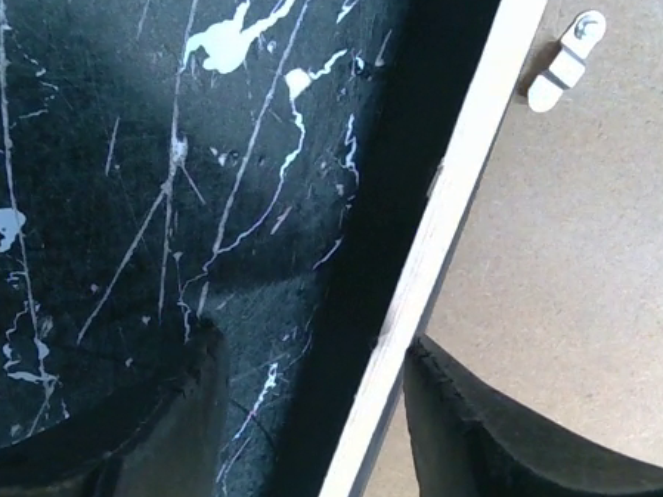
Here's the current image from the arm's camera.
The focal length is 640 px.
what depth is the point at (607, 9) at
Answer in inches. about 5.7 inches
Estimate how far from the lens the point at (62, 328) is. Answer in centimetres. about 11.9 centimetres
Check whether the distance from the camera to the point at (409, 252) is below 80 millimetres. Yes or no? no
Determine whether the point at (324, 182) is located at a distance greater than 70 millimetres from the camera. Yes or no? yes
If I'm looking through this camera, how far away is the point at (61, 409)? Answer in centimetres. about 13.0 centimetres
